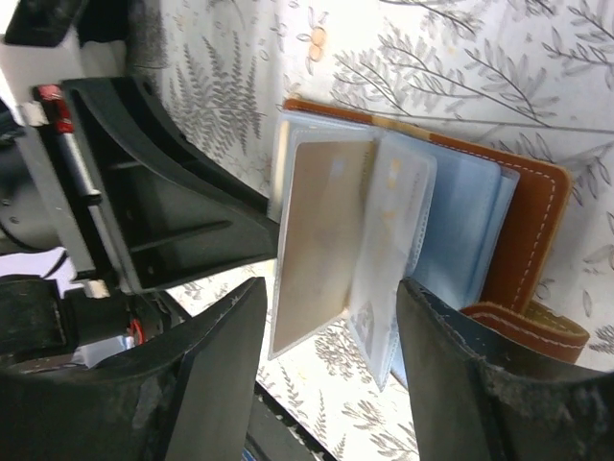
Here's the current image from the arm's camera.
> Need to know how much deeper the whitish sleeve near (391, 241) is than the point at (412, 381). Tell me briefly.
0.036 m farther.
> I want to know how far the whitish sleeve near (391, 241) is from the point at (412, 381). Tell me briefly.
Somewhere around 0.053 m.
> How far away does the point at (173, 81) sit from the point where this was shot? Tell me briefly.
It's roughly 0.347 m from the lens.
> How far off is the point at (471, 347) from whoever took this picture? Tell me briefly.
The camera is 0.081 m from the point at (471, 347).
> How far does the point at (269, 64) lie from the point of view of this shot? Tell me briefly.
0.247 m or so.
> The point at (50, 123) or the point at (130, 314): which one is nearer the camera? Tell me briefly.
Closer: the point at (50, 123)
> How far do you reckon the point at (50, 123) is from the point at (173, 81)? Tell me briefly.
My estimate is 0.182 m.
